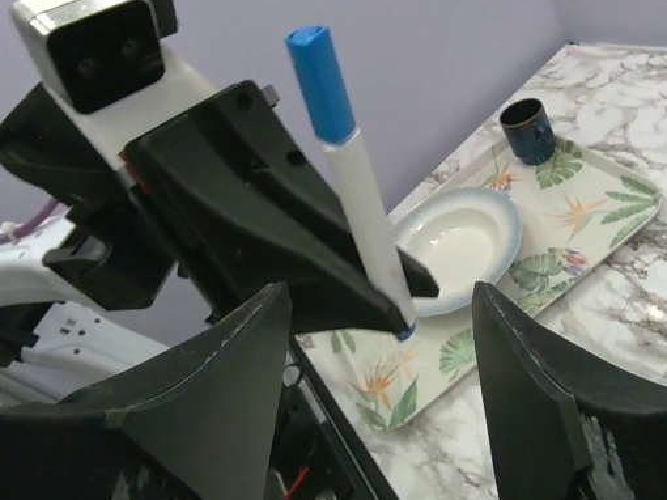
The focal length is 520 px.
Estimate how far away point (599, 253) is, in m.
0.598
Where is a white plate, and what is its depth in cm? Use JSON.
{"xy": [496, 212], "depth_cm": 67.7}
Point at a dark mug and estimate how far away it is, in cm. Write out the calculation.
Pixel: (529, 130)
Opposite edges: (515, 102), (542, 161)
Size in pixels = √((542 − 515)² + (161 − 102)²) = 65 px
Physical size ≈ 9.4 cm
Depth = focal length × physical size ÷ size in pixels = 520 × 9.4 ÷ 65 = 75.2 cm
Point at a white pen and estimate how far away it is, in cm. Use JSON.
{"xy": [369, 232], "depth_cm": 16.7}
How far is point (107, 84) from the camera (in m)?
0.194
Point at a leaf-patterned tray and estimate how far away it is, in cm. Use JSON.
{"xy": [574, 206], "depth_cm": 66.6}
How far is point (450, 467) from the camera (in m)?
0.527
